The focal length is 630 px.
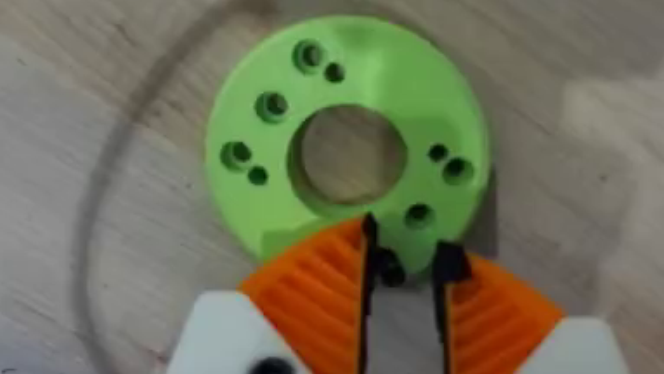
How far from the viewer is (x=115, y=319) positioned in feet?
0.78

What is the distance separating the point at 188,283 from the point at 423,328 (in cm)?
8.7

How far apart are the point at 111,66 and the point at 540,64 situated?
0.453 ft

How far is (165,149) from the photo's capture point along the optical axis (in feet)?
0.72

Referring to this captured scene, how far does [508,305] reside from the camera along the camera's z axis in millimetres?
168

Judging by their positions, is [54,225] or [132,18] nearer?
[132,18]

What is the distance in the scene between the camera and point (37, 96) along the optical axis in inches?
8.58

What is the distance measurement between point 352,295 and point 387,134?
0.216ft

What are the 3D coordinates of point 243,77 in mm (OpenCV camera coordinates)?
(-26, -32, 192)

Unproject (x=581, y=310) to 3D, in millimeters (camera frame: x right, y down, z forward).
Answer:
(91, 45, 223)

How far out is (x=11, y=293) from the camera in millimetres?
237

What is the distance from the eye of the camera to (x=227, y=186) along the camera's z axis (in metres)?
0.20

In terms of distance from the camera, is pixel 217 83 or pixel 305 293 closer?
pixel 305 293

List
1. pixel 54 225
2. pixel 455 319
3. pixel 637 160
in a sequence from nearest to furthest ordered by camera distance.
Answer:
1. pixel 455 319
2. pixel 637 160
3. pixel 54 225

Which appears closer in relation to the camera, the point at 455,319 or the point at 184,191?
the point at 455,319

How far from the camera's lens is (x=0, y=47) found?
215 millimetres

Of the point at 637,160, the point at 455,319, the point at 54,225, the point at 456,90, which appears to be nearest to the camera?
the point at 455,319

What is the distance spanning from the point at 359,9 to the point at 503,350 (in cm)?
11.4

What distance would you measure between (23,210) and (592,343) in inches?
7.45

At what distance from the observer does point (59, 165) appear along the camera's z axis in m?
0.22

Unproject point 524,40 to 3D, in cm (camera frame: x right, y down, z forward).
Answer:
(6.2, -4.7, 20.1)

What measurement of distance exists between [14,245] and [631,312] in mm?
222

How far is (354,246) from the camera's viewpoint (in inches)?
7.11
